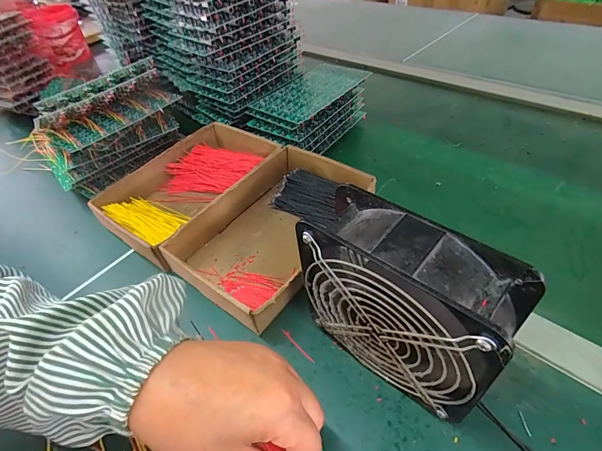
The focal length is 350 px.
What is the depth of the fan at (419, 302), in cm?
26.9
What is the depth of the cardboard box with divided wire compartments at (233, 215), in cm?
45.5
